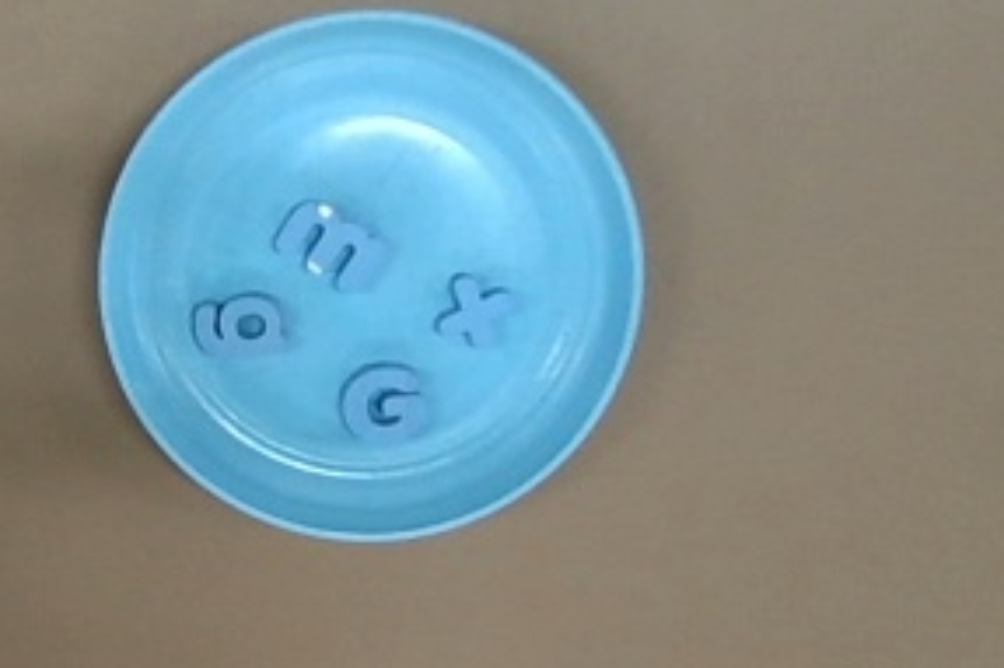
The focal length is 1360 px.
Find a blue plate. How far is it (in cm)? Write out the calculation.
Pixel: (372, 250)
Opposite edges: (103, 274), (641, 274)
Size in pixels = 641 - 103 = 538 px
True size ≈ 19.7 cm
Distance = focal length × true size / size in pixels = 1360 × 19.7 / 538 = 49.8 cm
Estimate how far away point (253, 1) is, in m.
0.49
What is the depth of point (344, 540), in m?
0.51
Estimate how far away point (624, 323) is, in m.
0.50
